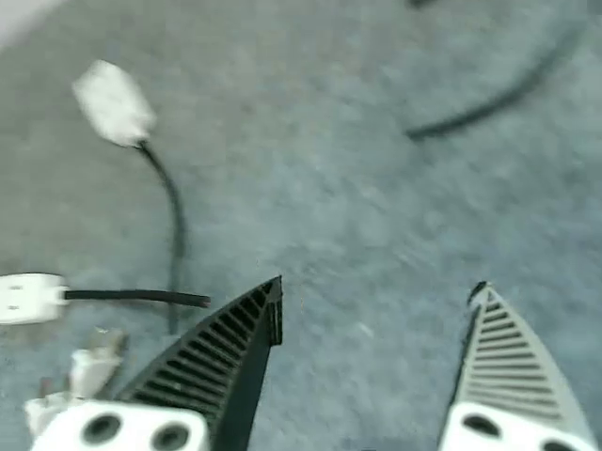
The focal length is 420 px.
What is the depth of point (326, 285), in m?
0.194
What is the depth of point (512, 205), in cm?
16.8
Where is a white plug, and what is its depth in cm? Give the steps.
Location: (114, 103)
Opposite edges: (89, 120), (139, 87)
Size in pixels = sqrt((139 - 89)^2 + (120 - 87)^2) = 60 px
Physical size: about 3.7 cm
Depth = focal length * physical size / size in pixels = 420 * 3.7 / 60 = 25.9 cm
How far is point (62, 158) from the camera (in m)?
0.295
